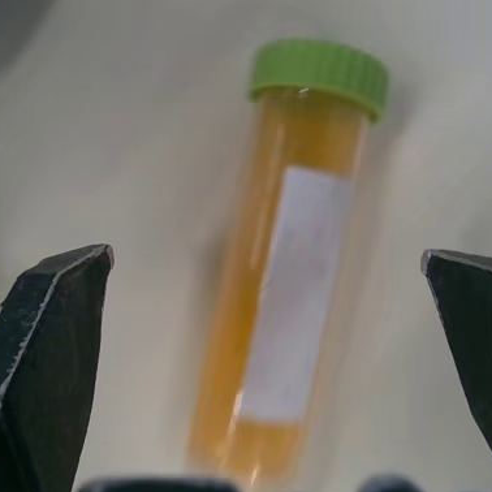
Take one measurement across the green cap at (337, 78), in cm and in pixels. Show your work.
True size ≈ 3.6 cm
Opposite edges: (254, 63), (387, 88)
Size in the image = √((387 - 254)² + (88 - 63)²) = 135 px
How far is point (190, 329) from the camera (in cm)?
14.0
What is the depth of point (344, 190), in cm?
13.3
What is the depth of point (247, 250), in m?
0.129
